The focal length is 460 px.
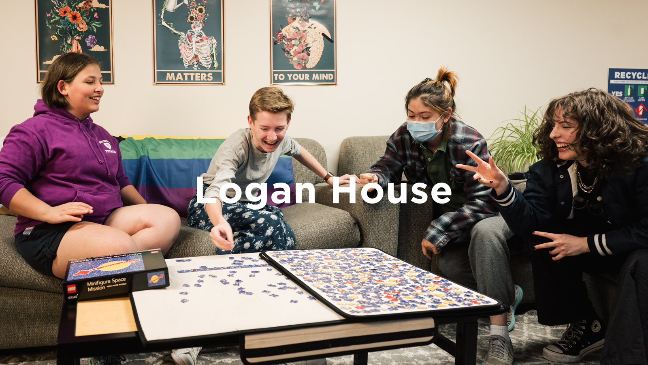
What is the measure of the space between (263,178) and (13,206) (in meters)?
0.99

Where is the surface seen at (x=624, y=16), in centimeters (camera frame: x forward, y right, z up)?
(337, 222, 123)

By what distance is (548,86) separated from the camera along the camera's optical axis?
3.32 metres

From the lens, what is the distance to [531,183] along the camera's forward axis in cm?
184

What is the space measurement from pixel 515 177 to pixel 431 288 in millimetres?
1468

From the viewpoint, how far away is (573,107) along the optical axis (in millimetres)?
1642

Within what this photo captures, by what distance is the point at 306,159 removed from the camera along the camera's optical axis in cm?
234

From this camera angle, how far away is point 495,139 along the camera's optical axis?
325 cm

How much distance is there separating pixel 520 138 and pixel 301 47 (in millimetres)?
1564

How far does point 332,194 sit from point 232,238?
108 cm

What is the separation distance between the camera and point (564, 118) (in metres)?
1.66

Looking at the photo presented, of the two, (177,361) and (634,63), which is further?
(634,63)

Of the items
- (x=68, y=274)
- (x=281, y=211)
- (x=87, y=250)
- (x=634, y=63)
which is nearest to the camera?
(x=68, y=274)

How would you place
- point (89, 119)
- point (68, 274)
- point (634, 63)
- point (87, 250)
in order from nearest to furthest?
point (68, 274), point (87, 250), point (89, 119), point (634, 63)

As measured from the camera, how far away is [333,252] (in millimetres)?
1413

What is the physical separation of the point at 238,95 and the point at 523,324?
205cm

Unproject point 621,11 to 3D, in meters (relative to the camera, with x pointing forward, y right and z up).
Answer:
(3.36, 2.19, 1.26)

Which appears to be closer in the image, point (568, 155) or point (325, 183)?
point (568, 155)

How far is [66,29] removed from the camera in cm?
266

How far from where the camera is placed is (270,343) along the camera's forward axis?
2.69 ft

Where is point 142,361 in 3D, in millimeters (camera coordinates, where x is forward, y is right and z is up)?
(1664, -662, -655)

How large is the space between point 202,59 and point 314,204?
3.86ft

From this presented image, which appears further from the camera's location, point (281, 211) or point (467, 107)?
point (467, 107)
